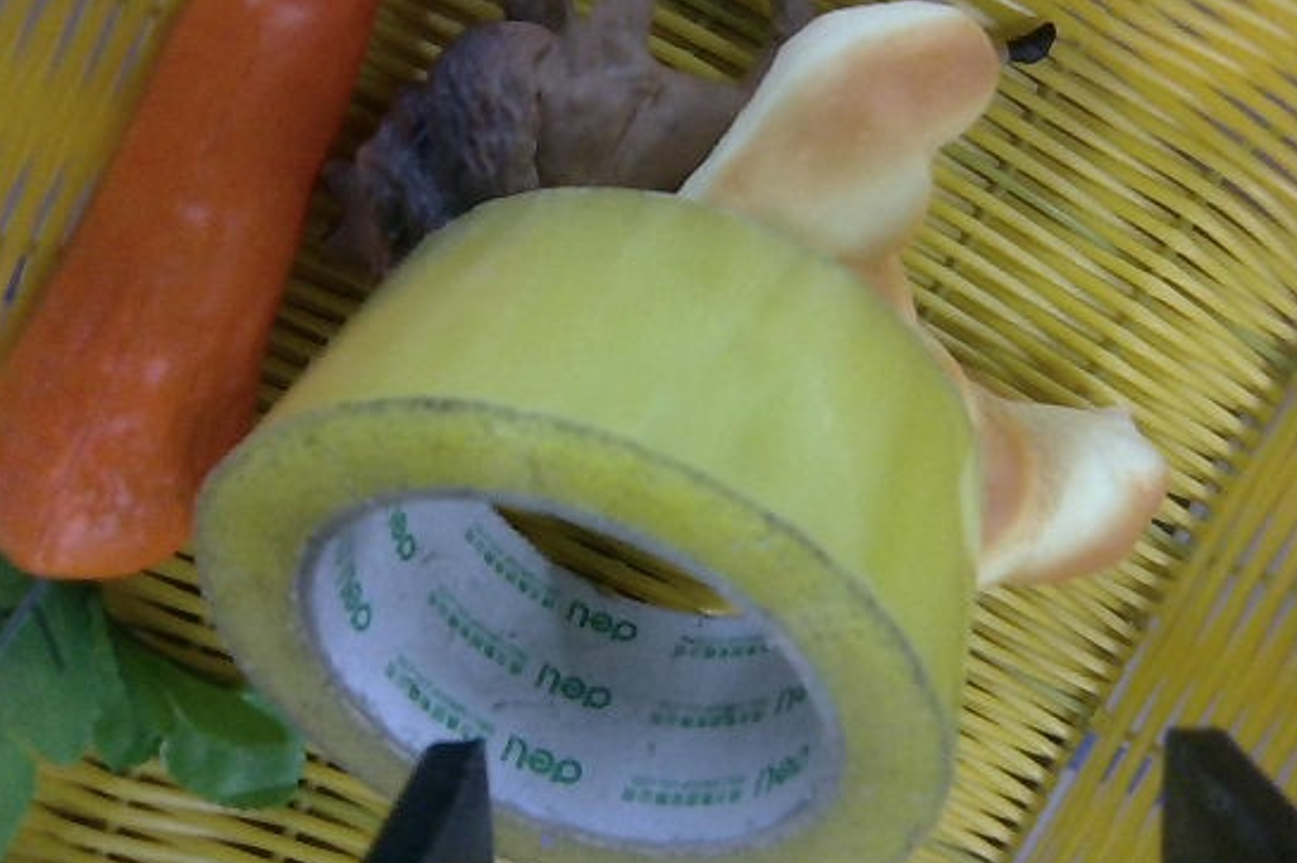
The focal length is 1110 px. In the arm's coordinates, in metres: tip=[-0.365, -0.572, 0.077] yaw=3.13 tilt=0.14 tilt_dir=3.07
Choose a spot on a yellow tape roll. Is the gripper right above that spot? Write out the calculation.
Yellow tape roll: pixel (613, 504)
Where the gripper would land: (818, 759)
Error right in the picture: about -0.029 m
Error up in the picture: about 0.045 m
Picture right, in the arm's axes = (cos(yaw), sin(yaw)) = (cos(3.13), sin(3.13)) = (-1.000, 0.012)
Picture up, in the arm's axes = (-sin(yaw), cos(yaw)) = (-0.012, -1.000)
Move = error right * picture right + error up * picture up = -0.029 * (-1.000, 0.012) + 0.045 * (-0.012, -1.000) = (0.028, -0.045) m
Goal = tip + move = (-0.365, -0.572) + (0.028, -0.045) = (-0.337, -0.617) m
Length of the move = sqrt(0.028^2 + (-0.045)^2) = 0.053 m
Lined up (within 0.02 m)? 0.053 >= 0.02, so no
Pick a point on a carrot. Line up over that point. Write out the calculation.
Carrot: pixel (125, 385)
Where the gripper would land: (818, 759)
Error right in the picture: about -0.105 m
Error up in the picture: about 0.054 m
Picture right, in the arm's axes = (cos(yaw), sin(yaw)) = (cos(3.13), sin(3.13)) = (-1.000, 0.012)
Picture up, in the arm's axes = (-sin(yaw), cos(yaw)) = (-0.012, -1.000)
Move = error right * picture right + error up * picture up = -0.105 * (-1.000, 0.012) + 0.054 * (-0.012, -1.000) = (0.104, -0.055) m
Goal = tip + move = (-0.365, -0.572) + (0.104, -0.055) = (-0.261, -0.627) m
Length of the move = sqrt(0.104^2 + (-0.055)^2) = 0.118 m
Lined up before the move (within 0.02 m)? 0.118 >= 0.02, so no
